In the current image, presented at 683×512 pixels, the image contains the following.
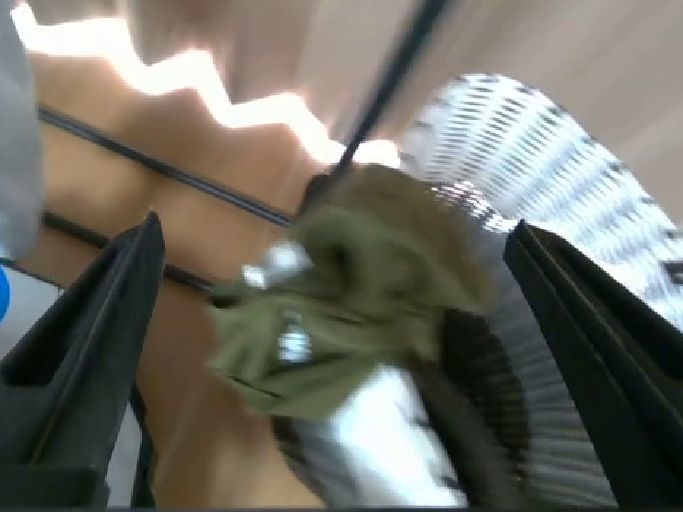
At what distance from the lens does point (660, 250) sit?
0.469m

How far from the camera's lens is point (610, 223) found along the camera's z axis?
480 millimetres

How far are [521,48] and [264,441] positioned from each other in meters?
0.656

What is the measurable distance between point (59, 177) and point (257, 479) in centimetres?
58.0

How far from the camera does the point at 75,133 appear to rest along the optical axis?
2.503ft

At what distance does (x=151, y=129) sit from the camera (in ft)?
2.627

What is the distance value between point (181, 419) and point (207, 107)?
21.18 inches

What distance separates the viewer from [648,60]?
1.958ft

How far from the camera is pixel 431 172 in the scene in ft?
1.756

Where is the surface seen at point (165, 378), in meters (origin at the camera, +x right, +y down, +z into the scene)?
(-0.270, 0.188, 0.704)

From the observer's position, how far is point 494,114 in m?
0.459

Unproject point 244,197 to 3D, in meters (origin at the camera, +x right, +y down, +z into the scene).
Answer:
(-0.169, -0.101, 0.813)

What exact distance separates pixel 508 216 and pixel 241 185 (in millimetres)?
461

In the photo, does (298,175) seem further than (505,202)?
Yes

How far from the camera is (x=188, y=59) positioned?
0.796 metres

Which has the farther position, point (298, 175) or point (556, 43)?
point (298, 175)

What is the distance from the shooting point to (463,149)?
499 millimetres

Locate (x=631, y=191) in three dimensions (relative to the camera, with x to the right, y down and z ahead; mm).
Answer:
(261, -58, 446)

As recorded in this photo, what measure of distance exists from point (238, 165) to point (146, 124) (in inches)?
6.86

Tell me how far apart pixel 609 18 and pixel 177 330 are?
0.705 m
